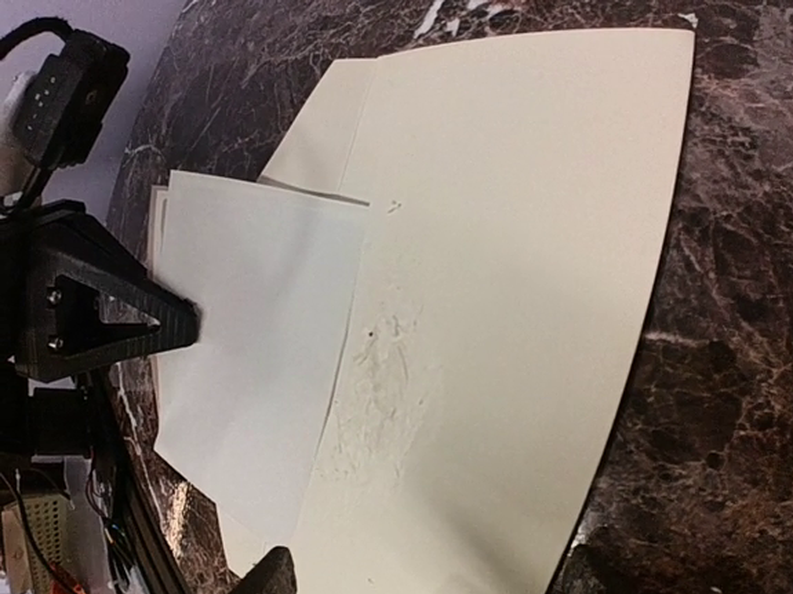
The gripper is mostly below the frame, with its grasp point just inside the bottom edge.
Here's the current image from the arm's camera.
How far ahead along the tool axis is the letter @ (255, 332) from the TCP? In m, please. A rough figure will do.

0.09 metres

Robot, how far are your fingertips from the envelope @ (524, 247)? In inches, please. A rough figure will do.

3 inches

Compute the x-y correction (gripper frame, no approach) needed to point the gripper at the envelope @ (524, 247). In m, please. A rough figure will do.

0.02 metres right, 0.06 metres up

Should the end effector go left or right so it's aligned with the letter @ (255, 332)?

left

